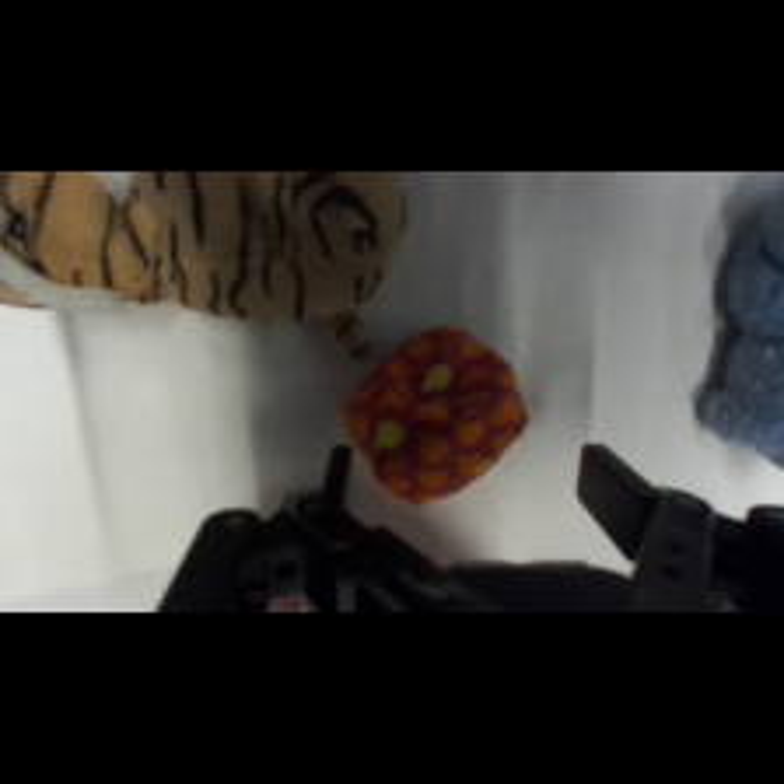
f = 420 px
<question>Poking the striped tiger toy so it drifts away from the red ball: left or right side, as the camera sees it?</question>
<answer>right</answer>
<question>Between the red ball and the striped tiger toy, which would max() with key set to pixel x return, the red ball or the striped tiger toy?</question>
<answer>the red ball</answer>
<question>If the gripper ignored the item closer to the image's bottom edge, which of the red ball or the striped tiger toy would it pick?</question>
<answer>the striped tiger toy</answer>
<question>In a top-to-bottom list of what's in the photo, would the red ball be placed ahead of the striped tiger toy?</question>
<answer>no</answer>
